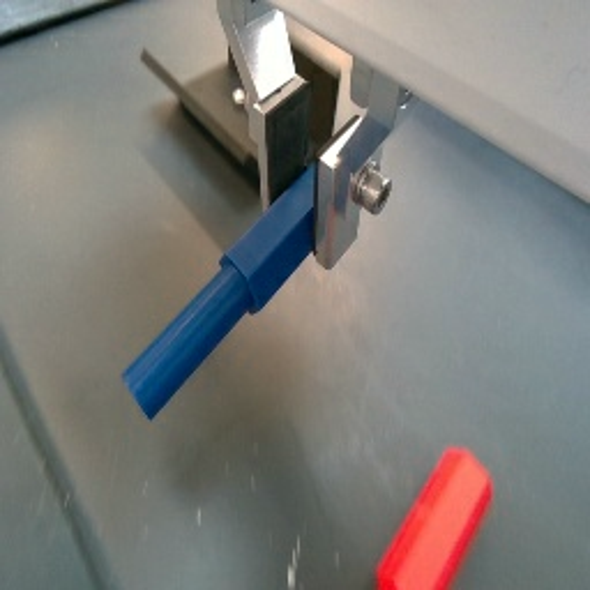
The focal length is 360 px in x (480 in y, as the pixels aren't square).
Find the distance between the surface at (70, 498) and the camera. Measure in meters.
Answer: 0.156 m
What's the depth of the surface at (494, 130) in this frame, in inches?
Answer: 2.4 in
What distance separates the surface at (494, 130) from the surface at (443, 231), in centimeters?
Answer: 19.9 cm
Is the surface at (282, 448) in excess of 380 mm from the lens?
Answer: no
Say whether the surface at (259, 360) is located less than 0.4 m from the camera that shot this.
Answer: yes
